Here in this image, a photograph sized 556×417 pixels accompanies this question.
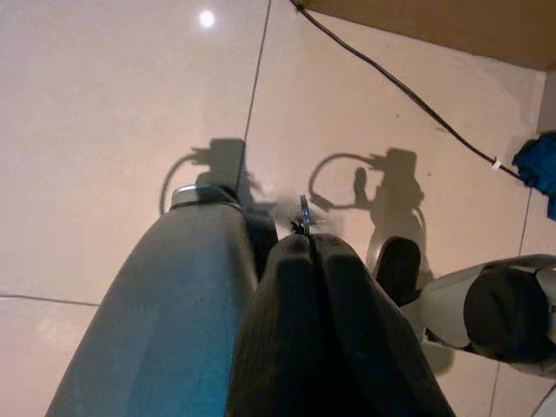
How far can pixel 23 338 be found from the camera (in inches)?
21.26

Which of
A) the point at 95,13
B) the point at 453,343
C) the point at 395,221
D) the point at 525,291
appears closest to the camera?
the point at 525,291

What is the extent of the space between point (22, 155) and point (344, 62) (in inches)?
20.88

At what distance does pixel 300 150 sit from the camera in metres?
0.602

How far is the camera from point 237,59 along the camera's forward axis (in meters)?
0.572

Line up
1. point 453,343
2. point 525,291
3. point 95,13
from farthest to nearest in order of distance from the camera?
1. point 95,13
2. point 453,343
3. point 525,291

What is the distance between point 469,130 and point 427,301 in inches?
14.88

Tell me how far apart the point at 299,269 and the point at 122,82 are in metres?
0.575

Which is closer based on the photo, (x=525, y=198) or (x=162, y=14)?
(x=162, y=14)

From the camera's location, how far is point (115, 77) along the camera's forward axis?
544mm

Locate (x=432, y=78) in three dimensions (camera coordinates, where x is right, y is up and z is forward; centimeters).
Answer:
(26.9, 23.5, 63.3)

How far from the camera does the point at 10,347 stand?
0.537m

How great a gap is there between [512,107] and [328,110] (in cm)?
36.7

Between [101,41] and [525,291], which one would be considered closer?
[525,291]

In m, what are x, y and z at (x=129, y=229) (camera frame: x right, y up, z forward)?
(-0.241, -0.033, 0.556)

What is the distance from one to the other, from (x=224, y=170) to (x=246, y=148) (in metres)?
0.051

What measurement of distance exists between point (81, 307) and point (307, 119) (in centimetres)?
47.5

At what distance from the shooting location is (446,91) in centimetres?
64.1

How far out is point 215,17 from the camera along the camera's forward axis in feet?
1.839

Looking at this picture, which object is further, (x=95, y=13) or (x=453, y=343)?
(x=95, y=13)

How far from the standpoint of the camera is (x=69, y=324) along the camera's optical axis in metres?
0.550

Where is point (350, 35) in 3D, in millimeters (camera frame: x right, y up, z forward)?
(116, 296, 598)

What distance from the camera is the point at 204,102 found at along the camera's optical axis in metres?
0.567
